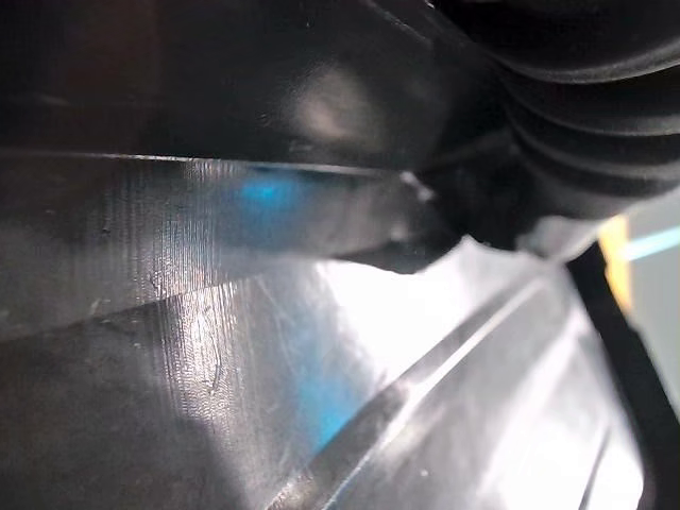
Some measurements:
1. Depth of the surface at (205, 384) from the viewer? [centimetres] No need to be exact.
8 centimetres.
2. How far is the surface at (124, 64) from the surface at (113, 153)? [centimetres] No need to be exact.
2 centimetres.
3. Need depth of the surface at (113, 159) from the camera. [centimetres] No need to be exact.
7 centimetres.
